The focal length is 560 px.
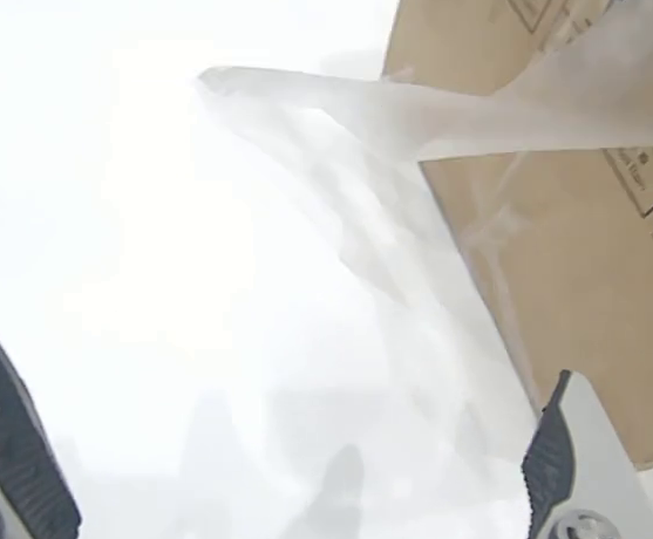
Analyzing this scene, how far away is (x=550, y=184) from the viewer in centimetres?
21.3

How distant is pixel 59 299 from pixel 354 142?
172 mm

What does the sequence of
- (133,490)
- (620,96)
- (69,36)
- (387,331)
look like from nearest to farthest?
(620,96), (133,490), (387,331), (69,36)

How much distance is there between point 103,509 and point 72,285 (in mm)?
105

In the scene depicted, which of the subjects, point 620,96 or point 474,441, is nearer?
point 620,96

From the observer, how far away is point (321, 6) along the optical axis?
363 mm

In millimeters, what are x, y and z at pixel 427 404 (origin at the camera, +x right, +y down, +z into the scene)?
(45, 60, 247)

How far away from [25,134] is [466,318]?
0.245m

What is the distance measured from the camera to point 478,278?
275mm

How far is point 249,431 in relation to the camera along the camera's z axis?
0.232m

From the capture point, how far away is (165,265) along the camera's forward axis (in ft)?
0.873

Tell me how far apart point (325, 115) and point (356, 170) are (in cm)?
4.0

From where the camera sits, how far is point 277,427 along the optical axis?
0.234 metres

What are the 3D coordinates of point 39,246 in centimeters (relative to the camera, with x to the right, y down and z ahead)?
(-13.8, -1.2, 26.3)

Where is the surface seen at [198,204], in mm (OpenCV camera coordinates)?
(-64, -33, 284)

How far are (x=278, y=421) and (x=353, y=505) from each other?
47mm

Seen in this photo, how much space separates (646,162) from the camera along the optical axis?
0.170 m

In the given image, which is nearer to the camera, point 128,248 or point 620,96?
point 620,96

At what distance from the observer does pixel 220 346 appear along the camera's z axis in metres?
0.249

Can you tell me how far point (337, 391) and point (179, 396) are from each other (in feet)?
0.226

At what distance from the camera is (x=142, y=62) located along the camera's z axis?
325 millimetres

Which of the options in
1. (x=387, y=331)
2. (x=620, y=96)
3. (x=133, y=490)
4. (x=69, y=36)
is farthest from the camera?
(x=69, y=36)

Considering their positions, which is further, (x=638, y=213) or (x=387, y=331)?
(x=387, y=331)
